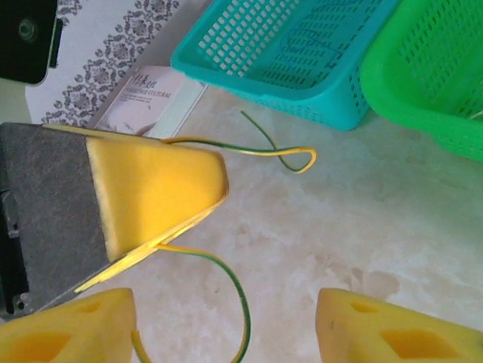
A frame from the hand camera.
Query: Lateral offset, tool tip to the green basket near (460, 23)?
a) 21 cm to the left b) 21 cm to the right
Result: b)
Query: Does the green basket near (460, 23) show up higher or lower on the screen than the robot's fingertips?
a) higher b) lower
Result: a)
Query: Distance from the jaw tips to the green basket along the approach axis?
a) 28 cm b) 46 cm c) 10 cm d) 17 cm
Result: a)
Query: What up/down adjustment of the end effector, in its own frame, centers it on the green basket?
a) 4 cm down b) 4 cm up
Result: b)
